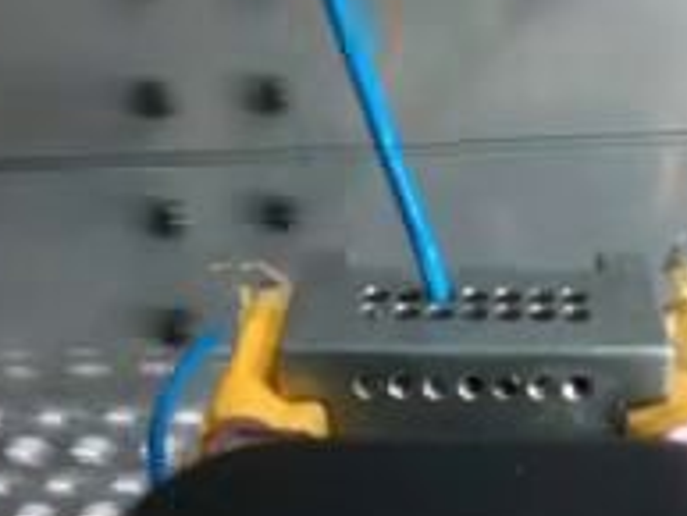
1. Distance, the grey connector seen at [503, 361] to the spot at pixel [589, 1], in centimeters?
17.5 cm
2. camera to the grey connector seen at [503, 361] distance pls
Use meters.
0.115 m
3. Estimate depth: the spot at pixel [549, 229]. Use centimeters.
28.2 cm
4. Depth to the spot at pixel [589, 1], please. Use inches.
10.5 in
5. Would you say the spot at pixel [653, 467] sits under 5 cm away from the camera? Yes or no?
No
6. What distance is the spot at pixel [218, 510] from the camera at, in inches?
3.3 in
